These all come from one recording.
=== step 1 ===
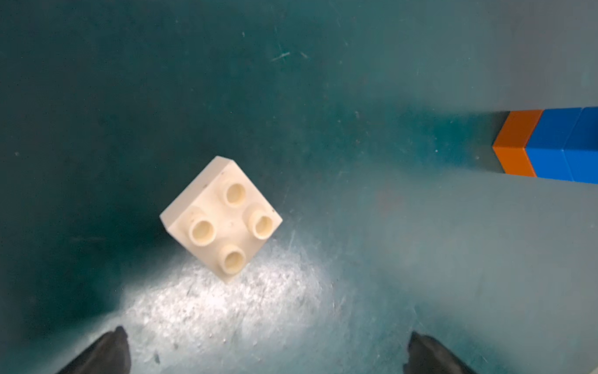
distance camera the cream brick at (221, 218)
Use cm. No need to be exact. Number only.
10
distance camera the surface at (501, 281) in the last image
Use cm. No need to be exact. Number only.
25
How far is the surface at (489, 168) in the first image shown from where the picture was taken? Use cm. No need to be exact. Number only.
22
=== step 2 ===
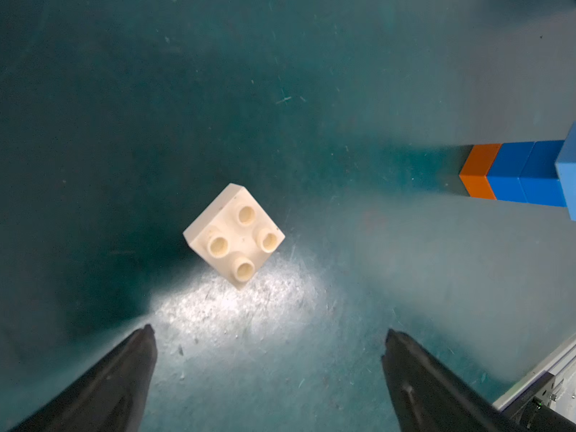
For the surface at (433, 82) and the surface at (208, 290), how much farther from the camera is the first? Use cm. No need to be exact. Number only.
6
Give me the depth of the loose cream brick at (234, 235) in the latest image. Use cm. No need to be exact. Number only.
10
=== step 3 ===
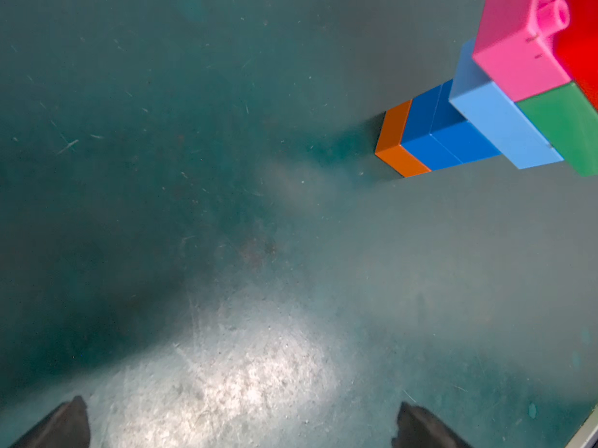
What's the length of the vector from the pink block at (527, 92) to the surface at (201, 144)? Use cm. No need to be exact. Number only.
14
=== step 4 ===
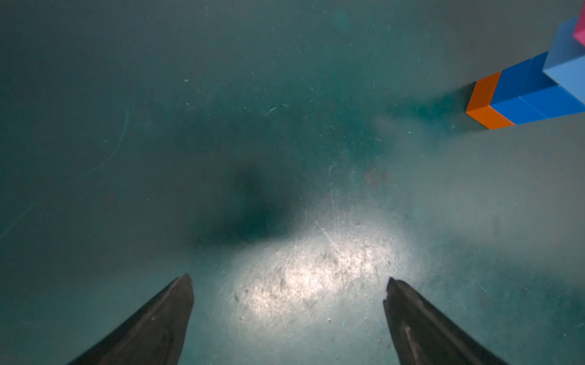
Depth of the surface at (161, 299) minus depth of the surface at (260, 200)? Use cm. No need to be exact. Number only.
-7
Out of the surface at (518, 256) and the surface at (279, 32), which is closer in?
surface at (279, 32)
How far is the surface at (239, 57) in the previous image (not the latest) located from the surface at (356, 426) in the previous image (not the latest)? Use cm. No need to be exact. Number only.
20
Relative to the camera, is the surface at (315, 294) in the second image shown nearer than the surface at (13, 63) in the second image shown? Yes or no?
No
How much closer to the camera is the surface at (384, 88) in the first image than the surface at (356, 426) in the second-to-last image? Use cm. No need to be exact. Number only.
3
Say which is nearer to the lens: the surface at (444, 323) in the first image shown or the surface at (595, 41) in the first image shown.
surface at (444, 323) in the first image shown
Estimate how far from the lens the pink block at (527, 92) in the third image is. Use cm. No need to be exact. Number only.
15
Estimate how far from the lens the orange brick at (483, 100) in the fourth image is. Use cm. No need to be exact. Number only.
17
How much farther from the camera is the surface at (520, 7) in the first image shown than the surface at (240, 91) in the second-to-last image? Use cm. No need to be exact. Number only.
4
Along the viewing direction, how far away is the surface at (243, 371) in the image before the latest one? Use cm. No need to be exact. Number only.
15
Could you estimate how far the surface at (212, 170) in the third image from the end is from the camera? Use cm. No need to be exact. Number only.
11
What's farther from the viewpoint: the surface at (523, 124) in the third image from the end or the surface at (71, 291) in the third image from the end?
surface at (523, 124) in the third image from the end
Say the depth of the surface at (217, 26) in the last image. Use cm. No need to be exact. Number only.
14
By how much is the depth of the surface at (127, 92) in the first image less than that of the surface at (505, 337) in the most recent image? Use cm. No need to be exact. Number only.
9
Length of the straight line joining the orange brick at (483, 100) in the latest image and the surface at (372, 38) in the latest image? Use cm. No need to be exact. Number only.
10
